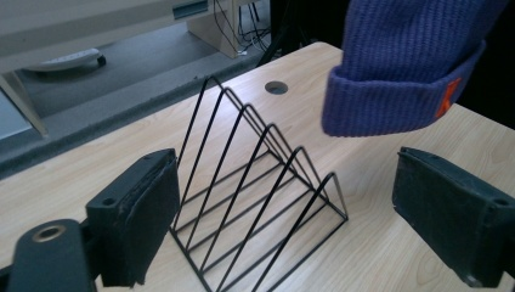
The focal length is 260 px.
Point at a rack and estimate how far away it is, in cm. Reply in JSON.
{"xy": [272, 231], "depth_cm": 33.8}
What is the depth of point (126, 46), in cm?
181.6
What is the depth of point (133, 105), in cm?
139.0
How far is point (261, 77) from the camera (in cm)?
57.8
